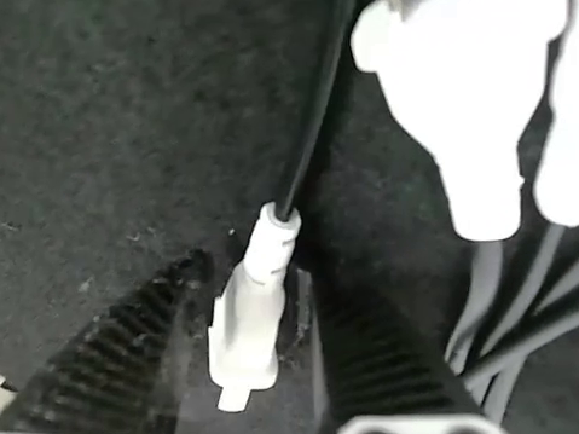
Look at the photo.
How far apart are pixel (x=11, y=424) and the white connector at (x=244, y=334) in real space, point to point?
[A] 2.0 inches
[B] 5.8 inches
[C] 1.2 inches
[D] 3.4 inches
[A]

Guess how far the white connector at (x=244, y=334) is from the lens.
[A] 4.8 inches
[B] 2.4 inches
[A]

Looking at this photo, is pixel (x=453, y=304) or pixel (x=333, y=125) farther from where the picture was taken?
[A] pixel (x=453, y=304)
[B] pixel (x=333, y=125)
[A]

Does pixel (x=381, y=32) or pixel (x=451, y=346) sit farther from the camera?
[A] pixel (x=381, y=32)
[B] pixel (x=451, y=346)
[B]

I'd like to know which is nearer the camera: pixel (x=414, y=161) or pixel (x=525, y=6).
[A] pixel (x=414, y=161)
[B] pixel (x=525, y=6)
[B]

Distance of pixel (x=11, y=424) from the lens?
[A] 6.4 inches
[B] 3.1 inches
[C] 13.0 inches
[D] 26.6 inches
[B]

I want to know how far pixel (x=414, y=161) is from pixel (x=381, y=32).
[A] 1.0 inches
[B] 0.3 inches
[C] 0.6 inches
[A]

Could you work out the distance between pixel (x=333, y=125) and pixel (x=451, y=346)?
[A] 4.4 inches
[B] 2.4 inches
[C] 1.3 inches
[B]

